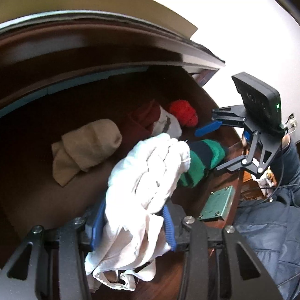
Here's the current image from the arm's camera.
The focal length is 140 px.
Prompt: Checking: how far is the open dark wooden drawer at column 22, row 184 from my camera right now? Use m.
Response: 0.107

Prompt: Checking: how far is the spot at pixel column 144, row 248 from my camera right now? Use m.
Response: 0.080

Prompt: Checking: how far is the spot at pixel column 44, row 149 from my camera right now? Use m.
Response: 0.141

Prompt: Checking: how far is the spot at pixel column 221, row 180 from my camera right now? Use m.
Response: 0.219

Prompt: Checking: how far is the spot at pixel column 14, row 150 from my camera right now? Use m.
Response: 0.116

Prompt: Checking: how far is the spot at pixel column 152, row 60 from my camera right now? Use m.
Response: 0.168

